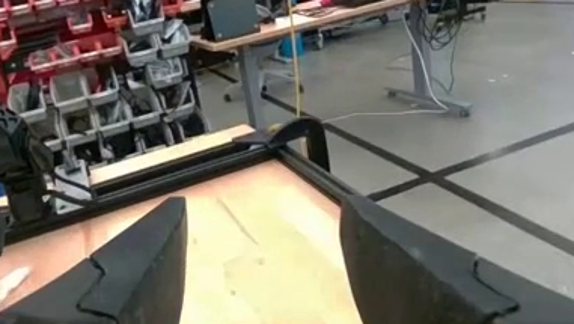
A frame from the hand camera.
camera distance: the surface at (488, 83) less than the surface at (427, 146)? Reply YES or NO. NO.
camera distance: the surface at (497, 80) less than the surface at (350, 240)? Reply YES or NO. NO.
camera distance: the surface at (353, 14) less than the surface at (488, 56)? Reply YES or NO. YES.
